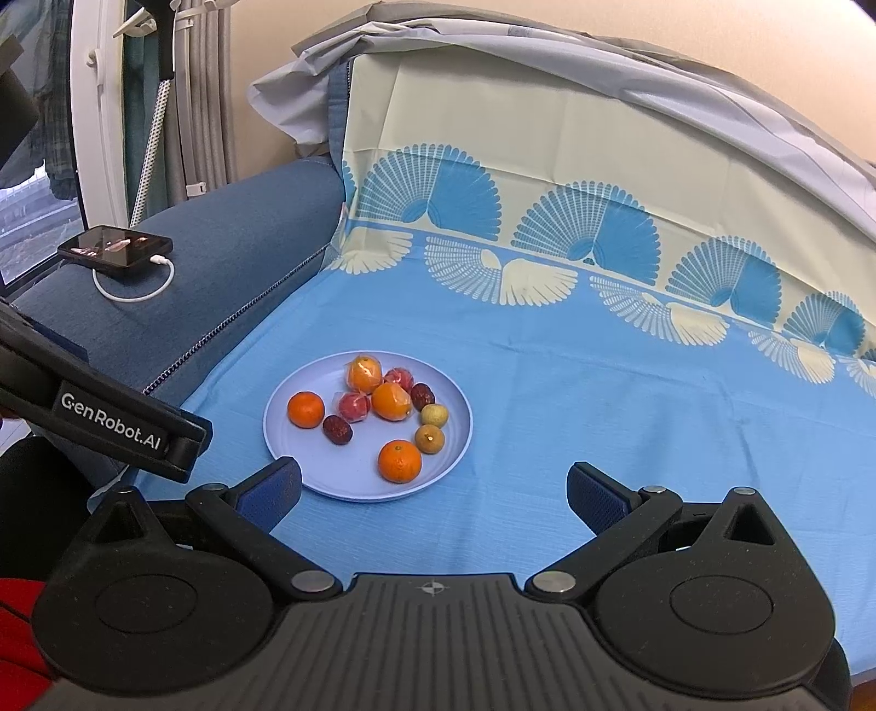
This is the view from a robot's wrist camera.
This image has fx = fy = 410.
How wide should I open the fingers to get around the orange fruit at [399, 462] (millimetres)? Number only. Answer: 37
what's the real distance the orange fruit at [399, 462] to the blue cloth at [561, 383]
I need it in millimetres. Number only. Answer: 236
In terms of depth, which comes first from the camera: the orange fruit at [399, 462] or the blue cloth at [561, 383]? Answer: orange fruit
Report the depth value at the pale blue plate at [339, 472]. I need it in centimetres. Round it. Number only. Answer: 35
